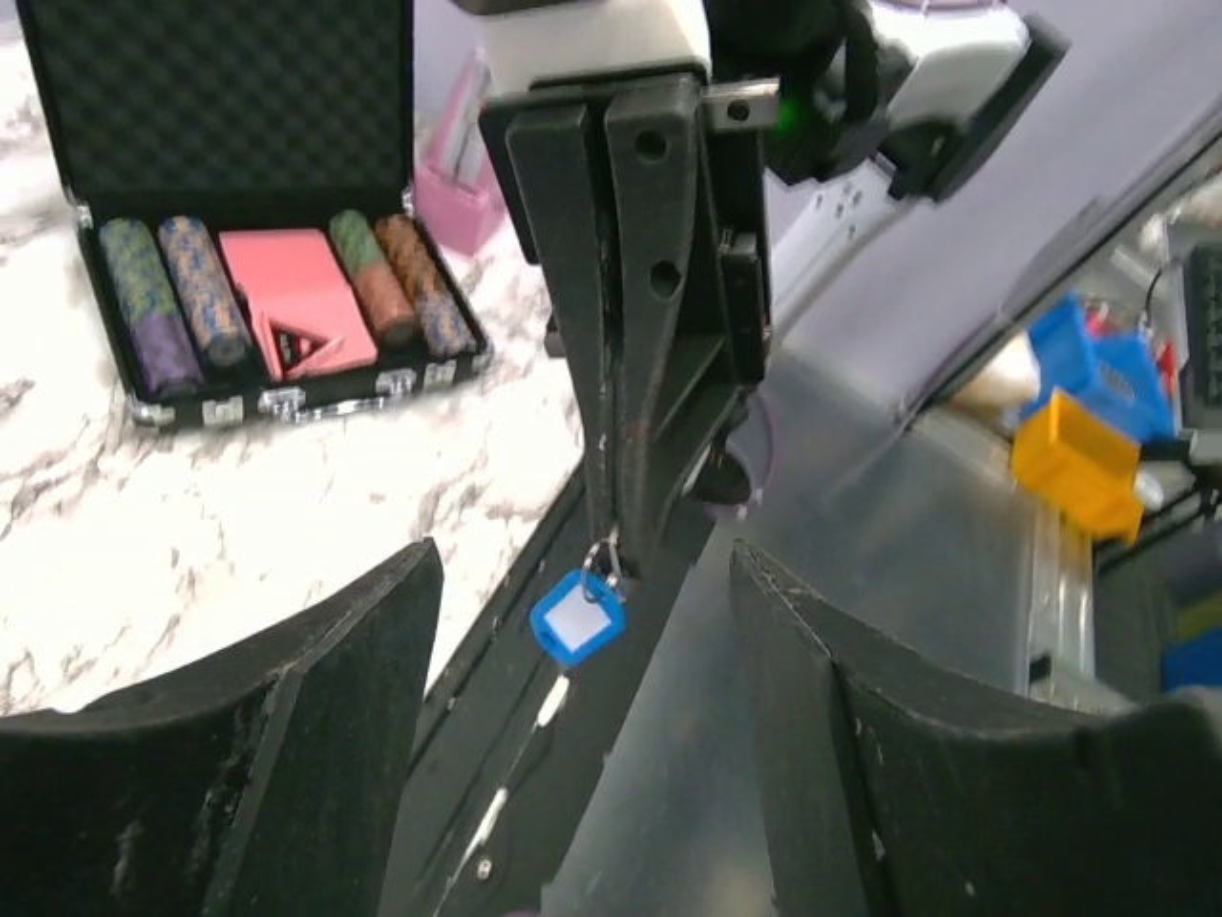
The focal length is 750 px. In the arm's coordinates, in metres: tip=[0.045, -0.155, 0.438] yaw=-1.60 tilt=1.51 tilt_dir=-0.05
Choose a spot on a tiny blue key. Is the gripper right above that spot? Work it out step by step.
Tiny blue key: at (579, 616)
Spot straight below the gripper: (351, 867)
Gap right in the image ≈ 0.022 m
Gap up in the image ≈ 0.021 m
Image right, in the arm's axes = (cos(yaw), sin(yaw)) = (cos(-1.60), sin(-1.60)) = (-0.029, -1.000)
Image up, in the arm's axes = (-sin(yaw), cos(yaw)) = (1.000, -0.029)
Move = gap right × image right + gap up × image up = 0.022 × (-0.029, -1.000) + 0.021 × (1.000, -0.029) = (0.020, -0.023) m
Goal = tip + move = (0.045, -0.155) + (0.020, -0.023) = (0.065, -0.178) m
Distance to move = √(0.020² + (-0.023)²) = 0.030 m
Lined up (within 0.02 m)? 0.030 ≥ 0.02, so no
